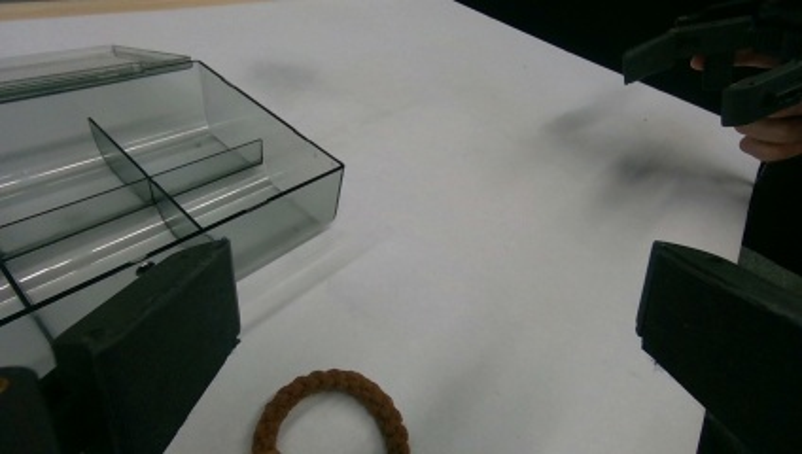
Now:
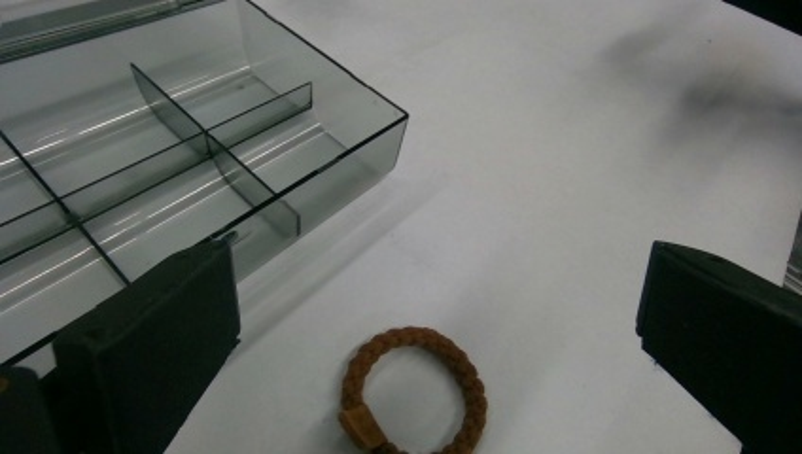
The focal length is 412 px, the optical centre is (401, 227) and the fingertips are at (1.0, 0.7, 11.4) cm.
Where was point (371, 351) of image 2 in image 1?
[290, 393]
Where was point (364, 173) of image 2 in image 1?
[304, 222]
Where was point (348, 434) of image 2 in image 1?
out of view
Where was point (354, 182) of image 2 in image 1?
[294, 231]
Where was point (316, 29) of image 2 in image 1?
[279, 99]
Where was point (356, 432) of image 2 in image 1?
out of view
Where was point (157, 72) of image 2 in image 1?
[117, 130]
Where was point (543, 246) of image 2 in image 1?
[483, 296]
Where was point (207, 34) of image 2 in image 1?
[170, 99]
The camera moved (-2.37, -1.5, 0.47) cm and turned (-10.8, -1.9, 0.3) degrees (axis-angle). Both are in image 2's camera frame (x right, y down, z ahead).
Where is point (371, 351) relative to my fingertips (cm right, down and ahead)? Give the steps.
Match in image 1: (290, 393)
Lens distortion: small
Without the rotation = (290, 393) rotated by (10.8, 1.9, -0.3) degrees = (311, 308)
Disparity in x = 311 - 371 = -60 px
Pixels from centre = 311 - 401 = -90 px
Depth = (focal length × move right - pixels from centre × move ahead) / disparity = (412 × (-2.37) - (-90) × 0.47) / (-60) = (-976.44 - (-42.3)) / (-60) = -934.14 / (-60) = 15.6 cm
Right of the camera = (x - centre x) × depth / focal length = (371 - 401) × 15.6 / 412 = -1.1 cm
Down from the camera = (y - centre y) × depth / focal length = (351 - 227) × 15.6 / 412 = 4.7 cm
From the fingertips = (right, down, depth) - fingertips = (-1.1, 4.7, 15.6) - (1.0, 0.7, 11.4) = (-2.1, 4.0, 4.2) cm
Is that point where the fingertips would close? no
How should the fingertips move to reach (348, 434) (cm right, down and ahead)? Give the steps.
Match in image 1: out of view, so can't triangulate
Estimated depth ≈ 13.9 cm
Right of the camera = (x - centre x) × depth / focal length = (348 - 401) × 13.9 / 412 = -1.8 cm
Down from the camera = (y - centre y) × depth / focal length = (434 - 227) × 13.9 / 412 = 7.0 cm
From the fingertips = (right, down, depth) - fingertips = (-1.8, 7.0, 13.9) - (1.0, 0.7, 11.4) = (-2.8, 6.3, 2.5) cm
Is that point where the fingertips would close? no
